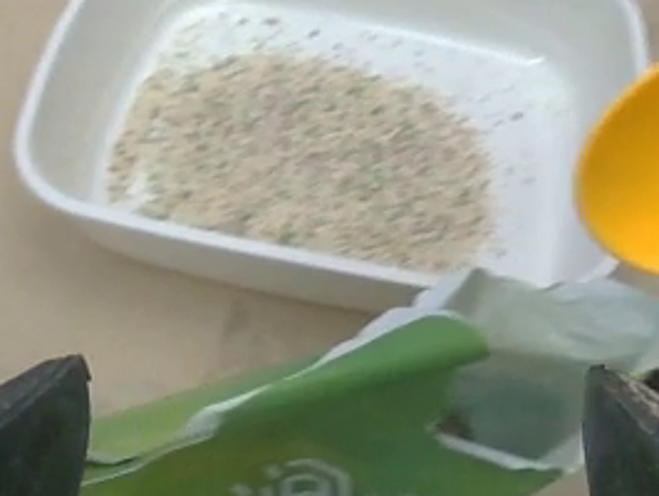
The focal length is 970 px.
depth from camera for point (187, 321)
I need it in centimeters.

58.1 centimeters

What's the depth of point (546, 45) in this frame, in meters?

0.676 meters

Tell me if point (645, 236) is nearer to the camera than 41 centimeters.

yes

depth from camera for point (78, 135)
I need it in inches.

24.4 inches

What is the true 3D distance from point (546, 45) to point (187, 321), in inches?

12.5 inches

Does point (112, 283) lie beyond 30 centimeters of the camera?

yes

